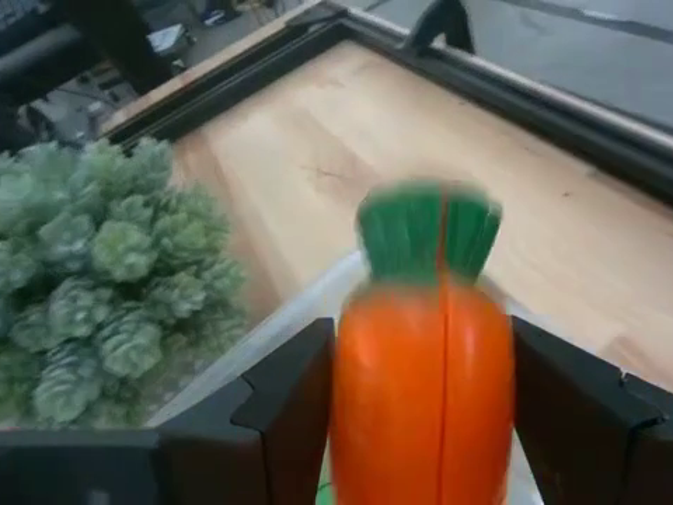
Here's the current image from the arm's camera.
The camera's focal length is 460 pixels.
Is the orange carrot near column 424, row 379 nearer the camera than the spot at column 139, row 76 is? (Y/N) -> Y
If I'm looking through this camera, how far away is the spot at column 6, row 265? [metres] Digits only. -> 0.169
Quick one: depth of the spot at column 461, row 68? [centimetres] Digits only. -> 36.1
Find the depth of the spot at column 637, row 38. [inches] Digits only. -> 68.2
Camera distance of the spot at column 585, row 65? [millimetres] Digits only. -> 1742
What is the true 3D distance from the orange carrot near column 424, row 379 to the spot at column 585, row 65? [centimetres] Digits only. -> 208.2
